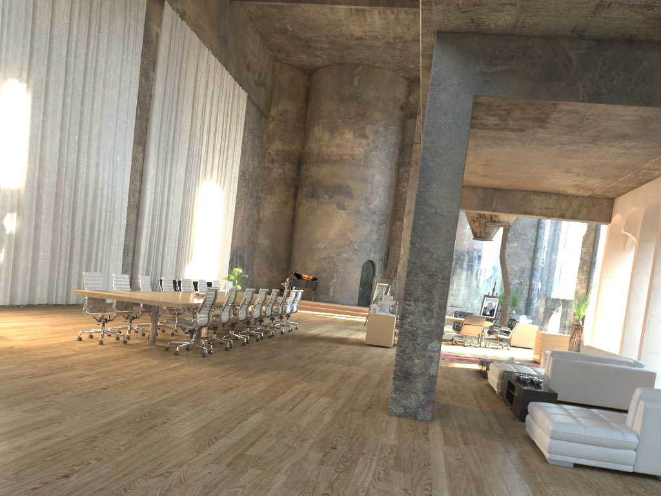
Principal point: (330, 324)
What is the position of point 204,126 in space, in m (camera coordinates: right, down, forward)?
(-4.39, -6.90, 19.72)

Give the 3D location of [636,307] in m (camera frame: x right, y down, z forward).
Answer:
(5.84, -0.34, 10.83)

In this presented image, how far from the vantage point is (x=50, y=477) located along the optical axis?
321 cm

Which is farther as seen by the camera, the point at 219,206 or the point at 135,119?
the point at 219,206

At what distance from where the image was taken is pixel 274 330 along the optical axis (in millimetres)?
13675

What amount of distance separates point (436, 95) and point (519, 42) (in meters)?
0.91

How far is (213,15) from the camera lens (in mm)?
19786

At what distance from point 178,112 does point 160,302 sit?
11901 mm

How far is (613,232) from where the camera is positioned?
497 inches

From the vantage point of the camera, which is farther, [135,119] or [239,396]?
[135,119]

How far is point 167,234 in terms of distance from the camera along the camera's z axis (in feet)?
59.2

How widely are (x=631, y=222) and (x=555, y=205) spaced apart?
1.68 m

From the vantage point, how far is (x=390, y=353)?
1159 centimetres

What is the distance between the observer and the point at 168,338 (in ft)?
32.5

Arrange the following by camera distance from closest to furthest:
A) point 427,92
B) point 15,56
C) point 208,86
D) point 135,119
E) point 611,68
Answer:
1. point 611,68
2. point 427,92
3. point 15,56
4. point 135,119
5. point 208,86

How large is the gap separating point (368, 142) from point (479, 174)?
16.2 m

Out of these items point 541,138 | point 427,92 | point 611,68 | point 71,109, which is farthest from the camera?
point 71,109

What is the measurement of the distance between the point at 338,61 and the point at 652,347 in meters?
21.5

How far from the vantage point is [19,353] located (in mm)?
6848

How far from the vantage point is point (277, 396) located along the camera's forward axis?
614 centimetres

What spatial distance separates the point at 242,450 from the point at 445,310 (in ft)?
8.59

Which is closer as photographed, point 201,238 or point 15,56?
point 15,56

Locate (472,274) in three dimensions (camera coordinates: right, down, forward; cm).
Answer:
(657, -235, 2631)
